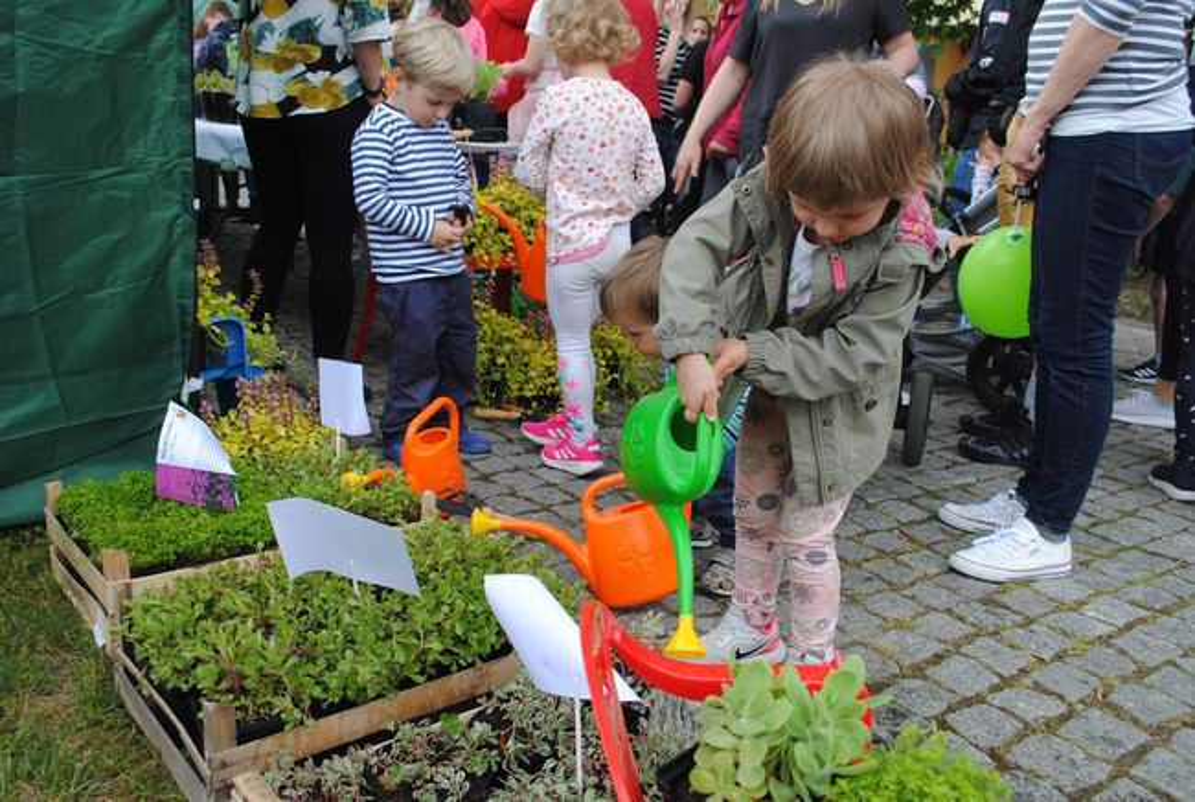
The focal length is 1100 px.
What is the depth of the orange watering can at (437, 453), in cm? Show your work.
Edge pixels: (434, 399), (444, 496)
Physical size ≈ 28.6 cm
Size in pixels = sqrt((444 - 434)^2 + (496 - 399)^2) = 98 px
Distance from the camera = focal length * physical size / size in pixels = 1100 * 28.6 / 98 = 321.0 cm
